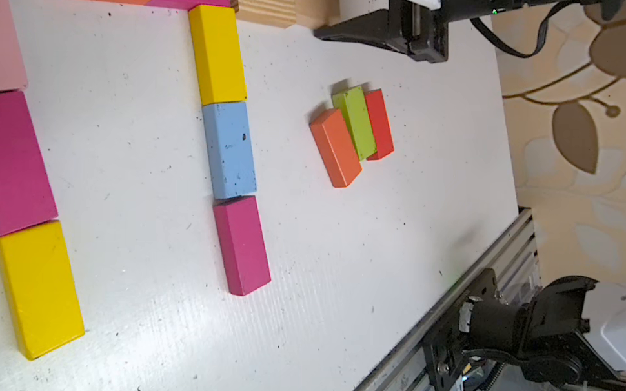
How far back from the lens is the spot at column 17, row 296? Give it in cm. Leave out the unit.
18.8

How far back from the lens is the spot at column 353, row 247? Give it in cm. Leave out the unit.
41.0

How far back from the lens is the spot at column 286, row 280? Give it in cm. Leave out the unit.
34.4

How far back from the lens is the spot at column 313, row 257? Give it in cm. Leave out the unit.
36.9

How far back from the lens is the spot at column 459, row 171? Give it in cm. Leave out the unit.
58.5

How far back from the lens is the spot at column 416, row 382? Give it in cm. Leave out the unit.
48.4

